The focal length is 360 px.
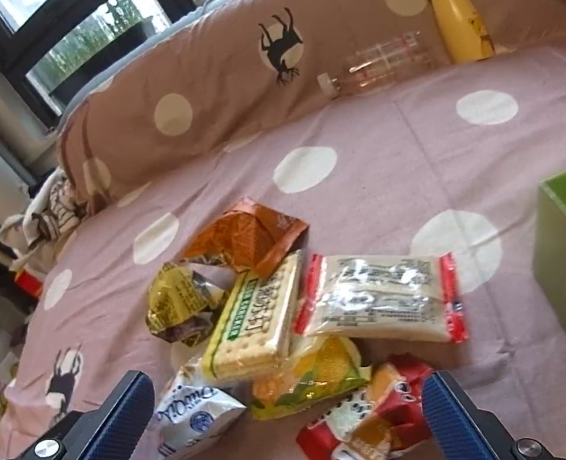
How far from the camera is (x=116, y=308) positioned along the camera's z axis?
1.205 feet

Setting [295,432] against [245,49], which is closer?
[295,432]

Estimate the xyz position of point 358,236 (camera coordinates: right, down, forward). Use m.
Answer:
(0.061, 0.005, 0.285)

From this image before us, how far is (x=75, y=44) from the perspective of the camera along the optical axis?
106.3cm

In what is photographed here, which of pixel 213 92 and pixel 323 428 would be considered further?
pixel 213 92

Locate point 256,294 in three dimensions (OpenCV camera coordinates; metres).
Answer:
(-0.019, 0.046, 0.250)

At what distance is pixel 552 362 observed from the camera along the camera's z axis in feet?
0.49

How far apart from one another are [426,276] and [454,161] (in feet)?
0.45

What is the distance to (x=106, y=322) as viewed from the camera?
35.9cm

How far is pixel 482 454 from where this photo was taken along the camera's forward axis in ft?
0.20

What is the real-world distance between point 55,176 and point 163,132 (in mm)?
303

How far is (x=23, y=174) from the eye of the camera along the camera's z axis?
3.469ft

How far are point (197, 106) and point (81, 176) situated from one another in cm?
27.7

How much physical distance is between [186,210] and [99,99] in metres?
0.33

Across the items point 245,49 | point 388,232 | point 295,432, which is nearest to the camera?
point 295,432

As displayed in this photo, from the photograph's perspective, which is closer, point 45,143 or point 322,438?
point 322,438

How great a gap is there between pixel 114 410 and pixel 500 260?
0.23 meters

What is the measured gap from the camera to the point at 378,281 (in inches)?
8.53

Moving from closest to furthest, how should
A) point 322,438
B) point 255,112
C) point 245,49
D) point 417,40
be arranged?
point 322,438 < point 417,40 < point 245,49 < point 255,112

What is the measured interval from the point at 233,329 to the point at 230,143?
0.37 meters

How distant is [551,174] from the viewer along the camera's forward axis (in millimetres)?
231

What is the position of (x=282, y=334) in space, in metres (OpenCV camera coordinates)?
(-0.001, 0.061, 0.204)

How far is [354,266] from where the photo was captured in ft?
0.77
